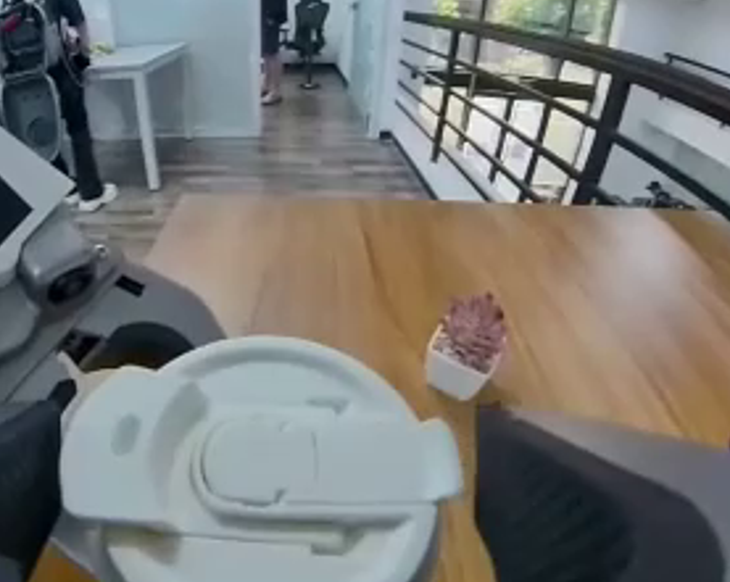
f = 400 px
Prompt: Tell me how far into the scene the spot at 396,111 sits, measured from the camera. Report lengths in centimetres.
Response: 289

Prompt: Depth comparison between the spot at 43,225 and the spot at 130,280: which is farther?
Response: spot at 130,280

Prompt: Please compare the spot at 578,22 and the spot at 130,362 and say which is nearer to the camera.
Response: spot at 130,362

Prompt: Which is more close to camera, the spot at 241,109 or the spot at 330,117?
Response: spot at 241,109

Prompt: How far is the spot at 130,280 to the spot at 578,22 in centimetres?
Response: 570

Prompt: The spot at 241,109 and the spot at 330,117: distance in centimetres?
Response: 89

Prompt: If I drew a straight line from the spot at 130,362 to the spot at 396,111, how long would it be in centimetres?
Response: 309

